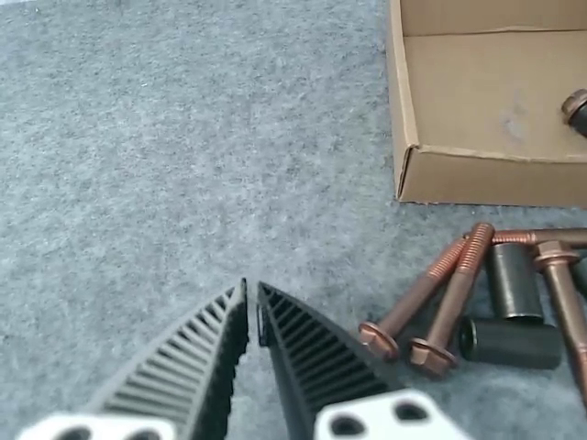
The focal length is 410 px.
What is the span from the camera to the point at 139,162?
0.854 feet

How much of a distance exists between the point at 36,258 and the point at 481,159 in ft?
0.761

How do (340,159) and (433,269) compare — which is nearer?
(433,269)

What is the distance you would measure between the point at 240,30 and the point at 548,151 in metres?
0.239

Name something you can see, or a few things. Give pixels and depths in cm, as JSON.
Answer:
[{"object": "shallow brown cardboard box", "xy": [494, 176], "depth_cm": 18.7}, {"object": "copper-coloured bolts", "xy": [456, 299], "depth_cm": 17.2}]

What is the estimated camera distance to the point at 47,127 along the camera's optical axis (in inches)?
11.65

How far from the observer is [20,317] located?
0.682 ft

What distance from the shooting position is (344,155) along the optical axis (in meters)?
0.241

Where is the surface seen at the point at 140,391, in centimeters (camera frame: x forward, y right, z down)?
(8.4, -3.1, 3.4)

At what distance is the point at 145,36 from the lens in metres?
0.347

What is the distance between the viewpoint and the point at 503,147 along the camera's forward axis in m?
0.233

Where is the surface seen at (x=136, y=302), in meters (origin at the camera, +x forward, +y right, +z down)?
(0.203, -0.077, 0.039)

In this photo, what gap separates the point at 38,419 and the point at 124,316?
0.054 m

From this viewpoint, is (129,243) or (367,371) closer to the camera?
(367,371)

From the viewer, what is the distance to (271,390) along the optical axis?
0.564ft

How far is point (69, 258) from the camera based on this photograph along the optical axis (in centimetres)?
22.4

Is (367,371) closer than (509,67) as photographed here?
Yes

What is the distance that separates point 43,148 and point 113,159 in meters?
0.059
